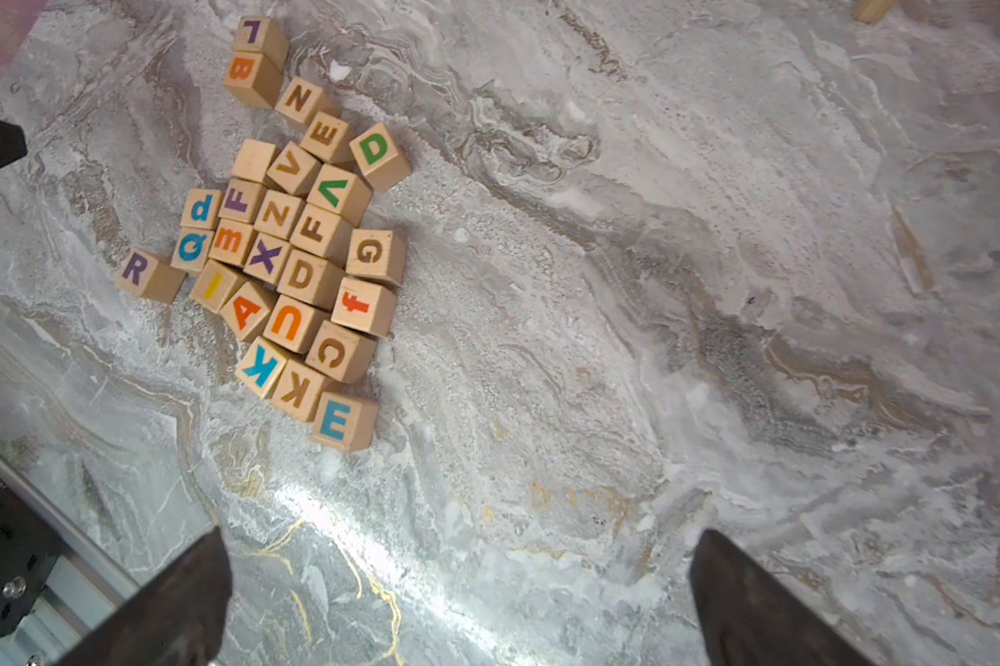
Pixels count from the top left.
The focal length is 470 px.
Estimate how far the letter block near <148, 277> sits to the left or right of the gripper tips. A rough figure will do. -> Left 23 centimetres
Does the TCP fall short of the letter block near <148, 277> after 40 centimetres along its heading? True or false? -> False
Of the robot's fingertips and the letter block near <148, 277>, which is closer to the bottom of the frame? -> The robot's fingertips
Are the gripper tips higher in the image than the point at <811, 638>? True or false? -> True
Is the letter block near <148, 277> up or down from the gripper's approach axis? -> Down
